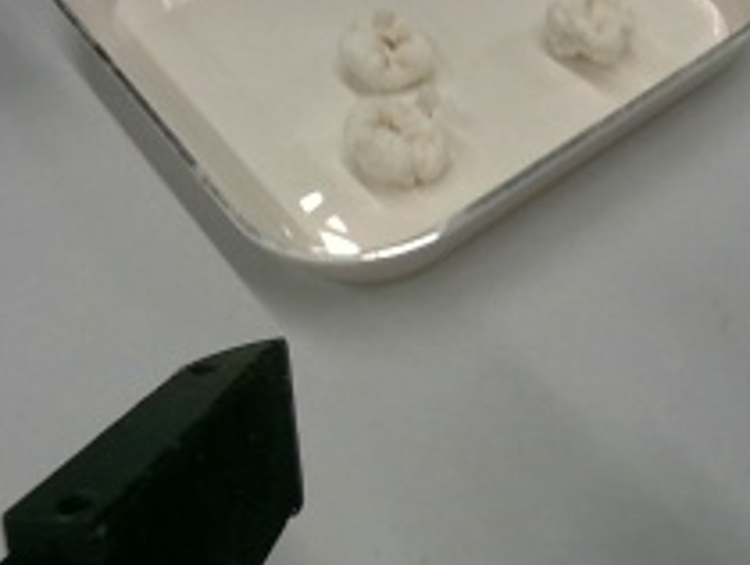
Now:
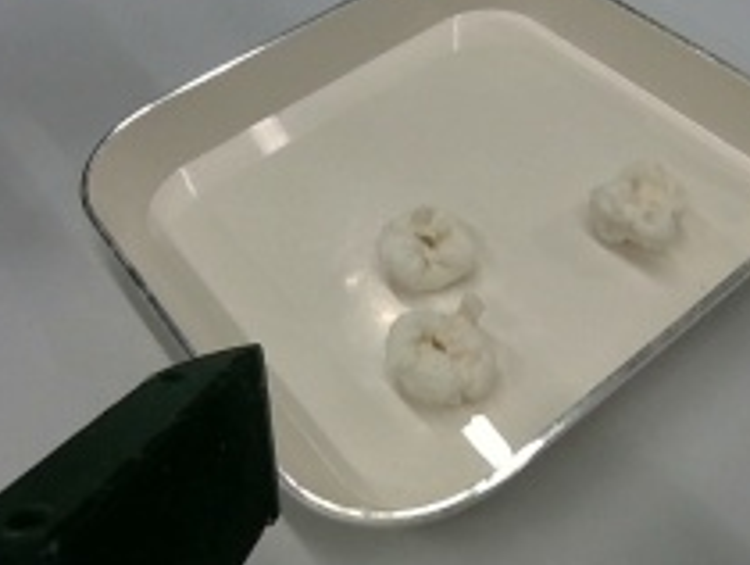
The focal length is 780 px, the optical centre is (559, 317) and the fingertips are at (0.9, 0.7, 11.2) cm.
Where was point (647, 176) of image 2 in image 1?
out of view
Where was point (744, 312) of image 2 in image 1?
[681, 123]
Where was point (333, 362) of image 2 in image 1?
[295, 149]
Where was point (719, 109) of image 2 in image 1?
out of view
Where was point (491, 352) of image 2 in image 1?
[444, 141]
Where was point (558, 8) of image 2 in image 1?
out of view
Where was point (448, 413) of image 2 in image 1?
[401, 193]
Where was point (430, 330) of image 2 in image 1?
[386, 115]
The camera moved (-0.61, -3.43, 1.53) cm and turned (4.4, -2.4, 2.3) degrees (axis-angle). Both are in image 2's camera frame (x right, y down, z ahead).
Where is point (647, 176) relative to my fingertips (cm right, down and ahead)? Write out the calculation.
In image 1: out of view, so can't triangulate
Depth ≈ 19.3 cm
Right of the camera = (x - centre x) × depth / focal length = (647 - 559) × 19.3 / 780 = 2.2 cm
Down from the camera = (y - centre y) × depth / focal length = (176 - 317) × 19.3 / 780 = -3.5 cm
From the fingertips = (right, down, depth) - fingertips = (2.2, -3.5, 19.3) - (0.9, 0.7, 11.2) = (1.3, -4.2, 8.1) cm
Between the fingers? no
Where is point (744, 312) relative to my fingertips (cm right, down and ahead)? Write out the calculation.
In image 1: (681, 123)
Lens distortion: small
Corrected for the turn = (681, 123) rotated by (-4.4, 2.4, -2.3) degrees = (706, 179)
Parallax in y = 179 - 312 = -133 px
Pixels from centre = 179 - 317 = -138 px
Depth = (focal length × move down - pixels from centre × move ahead) / parallax = (780 × (-3.43) - (-138) × 1.53) / (-133) = (-2675.4 - (-211.14)) / (-133) = -2464.26 / (-133) = 18.5 cm
Right of the camera = (x - centre x) × depth / focal length = (744 - 559) × 18.5 / 780 = 4.4 cm
Down from the camera = (y - centre y) × depth / focal length = (312 - 317) × 18.5 / 780 = -0.1 cm
From the fingertips = (right, down, depth) - fingertips = (4.4, -0.1, 18.5) - (0.9, 0.7, 11.2) = (3.5, -0.8, 7.3) cm
Between the fingers? no
